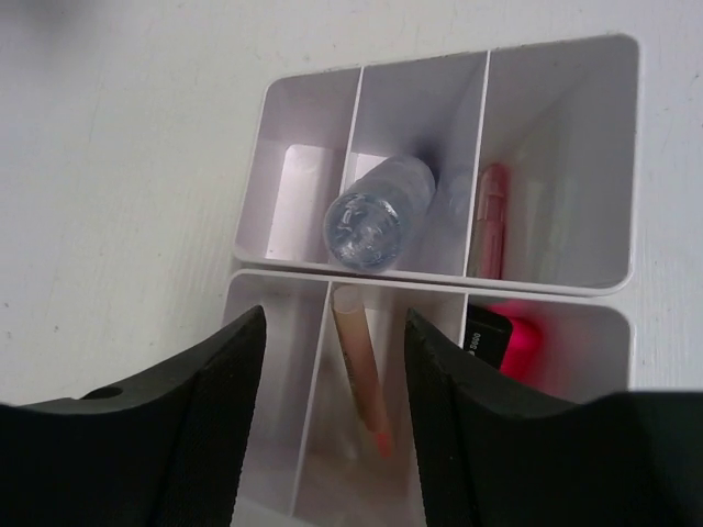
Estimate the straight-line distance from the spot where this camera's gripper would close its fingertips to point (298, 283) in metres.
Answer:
0.06

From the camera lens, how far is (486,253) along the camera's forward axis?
24.7 centimetres

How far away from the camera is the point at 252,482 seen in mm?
184

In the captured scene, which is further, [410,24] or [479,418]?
[410,24]

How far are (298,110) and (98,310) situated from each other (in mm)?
171

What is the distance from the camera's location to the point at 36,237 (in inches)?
10.59

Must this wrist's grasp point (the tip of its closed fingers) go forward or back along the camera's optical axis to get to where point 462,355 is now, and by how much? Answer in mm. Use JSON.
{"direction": "back", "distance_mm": 46}

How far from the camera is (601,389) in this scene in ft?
0.47

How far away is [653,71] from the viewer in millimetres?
298

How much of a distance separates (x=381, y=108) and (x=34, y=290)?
237 millimetres

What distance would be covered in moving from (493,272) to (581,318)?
9.0 cm

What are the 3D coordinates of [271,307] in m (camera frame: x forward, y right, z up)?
(0.260, -0.048, -0.023)

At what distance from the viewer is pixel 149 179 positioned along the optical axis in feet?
0.91

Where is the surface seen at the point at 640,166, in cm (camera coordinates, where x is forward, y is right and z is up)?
(28.6, 19.4, 7.0)

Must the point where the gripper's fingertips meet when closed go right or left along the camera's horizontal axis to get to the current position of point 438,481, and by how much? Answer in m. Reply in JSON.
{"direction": "right", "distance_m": 0.026}

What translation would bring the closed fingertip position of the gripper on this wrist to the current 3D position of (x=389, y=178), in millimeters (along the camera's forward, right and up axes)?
(27, 22, 54)

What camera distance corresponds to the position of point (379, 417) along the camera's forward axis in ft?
0.67

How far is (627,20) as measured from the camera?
304mm

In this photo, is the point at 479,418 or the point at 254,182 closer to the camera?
the point at 479,418

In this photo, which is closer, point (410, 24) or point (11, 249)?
point (11, 249)

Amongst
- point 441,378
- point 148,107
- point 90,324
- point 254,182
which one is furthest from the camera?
point 148,107

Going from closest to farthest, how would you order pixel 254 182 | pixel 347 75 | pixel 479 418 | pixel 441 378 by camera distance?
pixel 479 418 < pixel 441 378 < pixel 347 75 < pixel 254 182

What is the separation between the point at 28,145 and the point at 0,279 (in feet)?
0.29

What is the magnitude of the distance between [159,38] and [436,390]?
1.014 ft

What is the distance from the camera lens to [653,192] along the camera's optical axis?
0.929 feet

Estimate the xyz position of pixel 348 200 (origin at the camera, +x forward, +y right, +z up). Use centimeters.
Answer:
(16.1, -0.1, 2.6)

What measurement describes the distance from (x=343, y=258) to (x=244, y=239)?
0.08 m
